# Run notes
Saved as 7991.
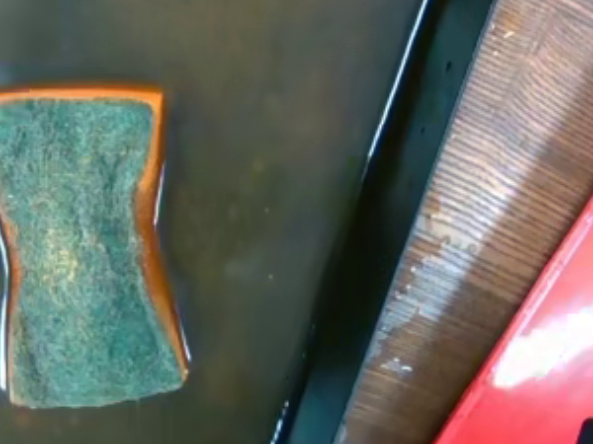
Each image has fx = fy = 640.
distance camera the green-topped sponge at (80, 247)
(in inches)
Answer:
7.0
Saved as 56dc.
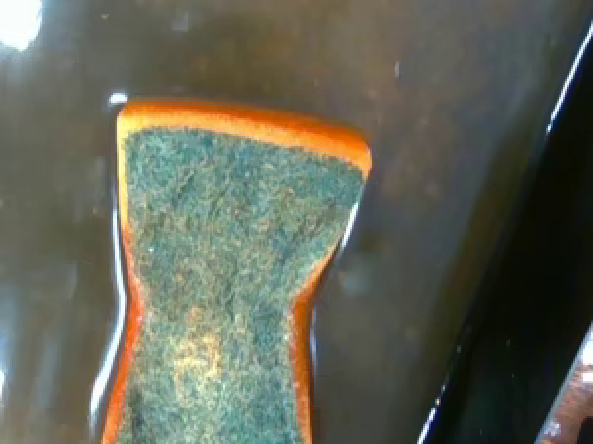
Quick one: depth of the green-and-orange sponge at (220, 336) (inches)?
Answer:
5.4
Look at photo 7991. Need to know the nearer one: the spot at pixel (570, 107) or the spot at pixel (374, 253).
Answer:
spot at pixel (374, 253)
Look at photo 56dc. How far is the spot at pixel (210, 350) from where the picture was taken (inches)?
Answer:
5.4
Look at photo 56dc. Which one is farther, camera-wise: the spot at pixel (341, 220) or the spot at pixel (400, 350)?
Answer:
spot at pixel (400, 350)
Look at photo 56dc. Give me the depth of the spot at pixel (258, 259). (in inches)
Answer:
5.3
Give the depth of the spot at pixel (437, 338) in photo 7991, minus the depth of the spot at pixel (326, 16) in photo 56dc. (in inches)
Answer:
3.6
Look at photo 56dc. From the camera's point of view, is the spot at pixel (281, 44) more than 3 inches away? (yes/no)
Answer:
yes
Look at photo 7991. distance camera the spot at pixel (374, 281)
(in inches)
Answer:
8.0
